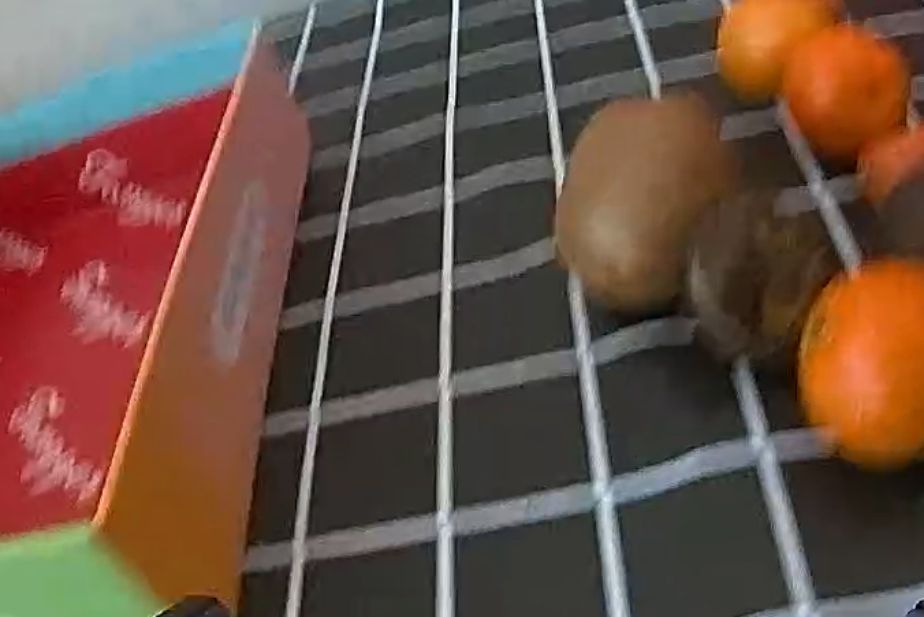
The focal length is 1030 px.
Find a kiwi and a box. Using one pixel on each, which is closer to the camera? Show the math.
Kiwi: at (648, 166), depth ~ 25.5 cm
Box: at (3, 450), depth ~ 30.0 cm
Compare the depths: 25.5 < 30.0
Answer: kiwi
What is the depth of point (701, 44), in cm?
37.7
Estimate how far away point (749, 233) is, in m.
0.24
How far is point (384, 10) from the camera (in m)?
0.47
